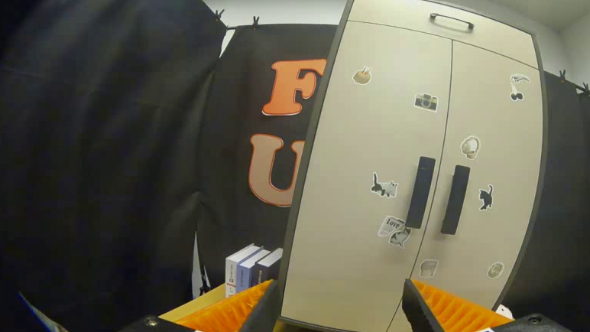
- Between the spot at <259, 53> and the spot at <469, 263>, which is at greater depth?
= spot at <259, 53>
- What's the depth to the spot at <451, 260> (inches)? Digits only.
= 15.7
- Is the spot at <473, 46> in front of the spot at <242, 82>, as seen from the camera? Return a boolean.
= True
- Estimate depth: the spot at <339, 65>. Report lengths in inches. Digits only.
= 18.8
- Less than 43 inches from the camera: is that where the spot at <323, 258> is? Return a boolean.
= True
